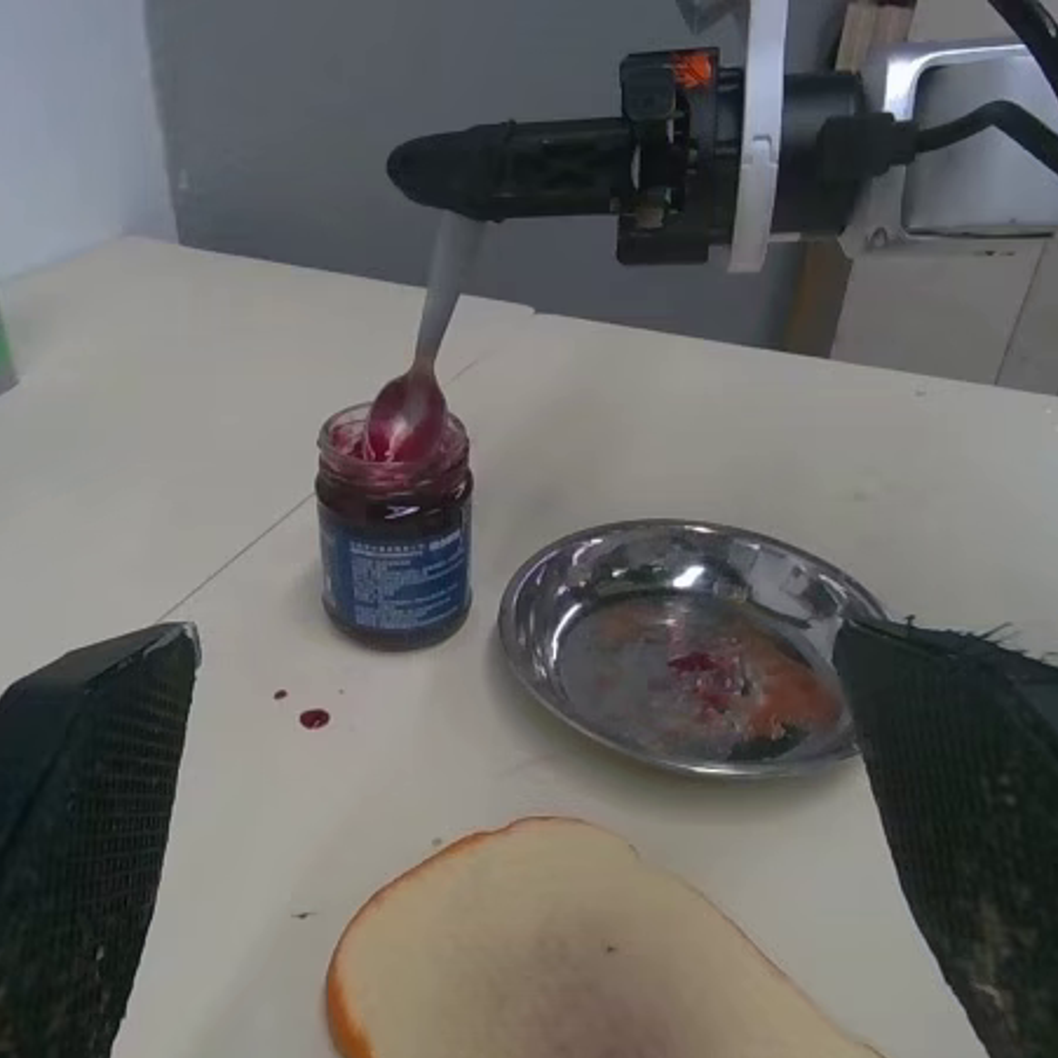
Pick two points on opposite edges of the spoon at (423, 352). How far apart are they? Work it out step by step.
True span: about 8.3 cm
Opposite edges: (397, 460), (458, 217)
Apparent span = sqrt((458 - 397)^2 + (460 - 217)^2) = 251 px
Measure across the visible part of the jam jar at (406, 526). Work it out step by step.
True span: about 5.4 cm
Opposite edges: (319, 525), (469, 528)
Apparent span = sqrt((469 - 319)^2 + (528 - 525)^2) = 150 px
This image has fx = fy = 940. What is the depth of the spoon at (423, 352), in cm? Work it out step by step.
Depth = focal length * true span / apparent span = 940 * 8.3 / 251 = 31.1 cm
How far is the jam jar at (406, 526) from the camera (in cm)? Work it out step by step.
Depth = focal length * true span / apparent span = 940 * 5.4 / 150 = 33.8 cm
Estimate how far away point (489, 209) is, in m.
0.292
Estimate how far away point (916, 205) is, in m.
0.253
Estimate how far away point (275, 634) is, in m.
0.364
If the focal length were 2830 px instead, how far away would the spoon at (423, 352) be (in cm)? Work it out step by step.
Depth = focal length * true span / apparent span = 2830 * 8.3 / 251 = 93.6 cm
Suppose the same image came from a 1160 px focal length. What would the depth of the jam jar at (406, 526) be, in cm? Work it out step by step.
Depth = focal length * true span / apparent span = 1160 * 5.4 / 150 = 41.8 cm
